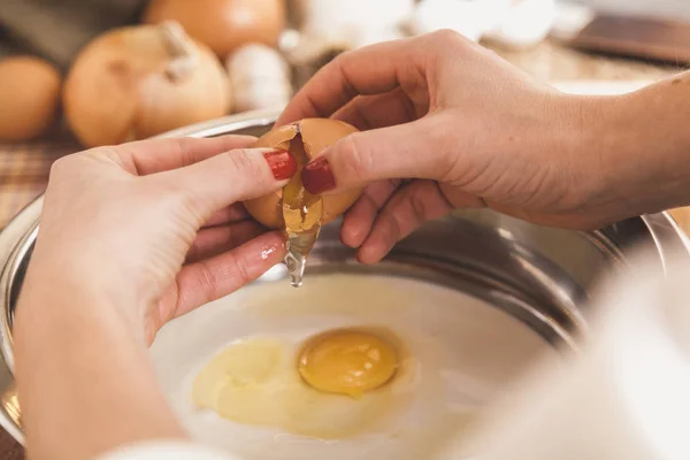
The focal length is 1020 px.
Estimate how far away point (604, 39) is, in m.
0.664
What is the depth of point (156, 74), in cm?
52.7
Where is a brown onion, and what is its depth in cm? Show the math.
Location: (143, 85)
Endpoints: (63, 99), (223, 70)
Size in the image = √((223 − 63)² + (99 − 70)²) = 163 px
Actual size ≈ 8.5 cm
Distance = focal length × actual size ÷ size in the image = 1020 × 8.5 ÷ 163 = 53.2 cm
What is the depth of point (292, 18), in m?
0.685
